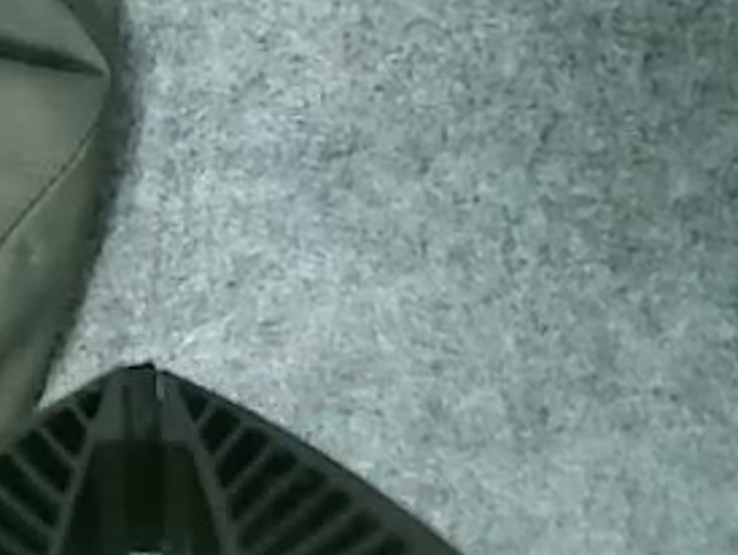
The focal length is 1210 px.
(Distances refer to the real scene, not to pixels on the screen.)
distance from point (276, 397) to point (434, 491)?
About 1.4 inches
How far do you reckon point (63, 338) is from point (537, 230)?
About 3.9 inches
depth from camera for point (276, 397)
About 9.8 inches
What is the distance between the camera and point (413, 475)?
About 9.8 inches
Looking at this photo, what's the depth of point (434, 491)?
About 9.8 inches
